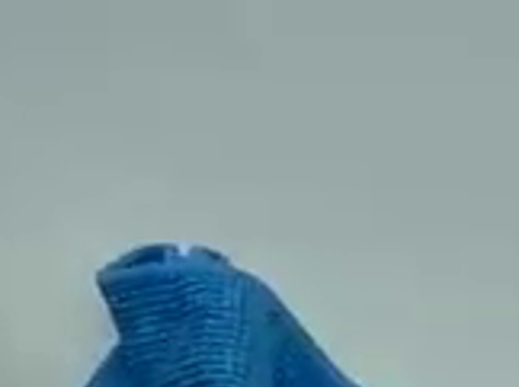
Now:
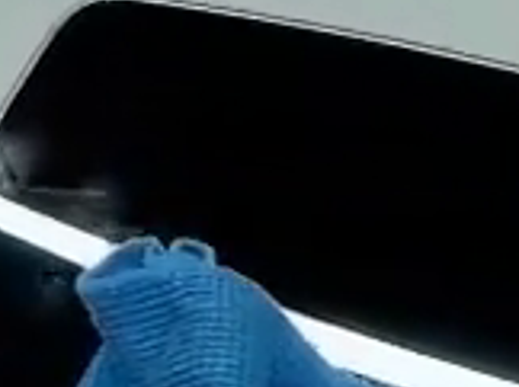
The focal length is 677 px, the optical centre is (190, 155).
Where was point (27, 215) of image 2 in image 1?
out of view
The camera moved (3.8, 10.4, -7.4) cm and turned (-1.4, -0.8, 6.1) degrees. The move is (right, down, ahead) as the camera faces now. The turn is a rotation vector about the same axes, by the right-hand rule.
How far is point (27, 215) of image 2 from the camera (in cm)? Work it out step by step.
In image 1: out of view, so can't triangulate
Estimated depth ~ 17.9 cm
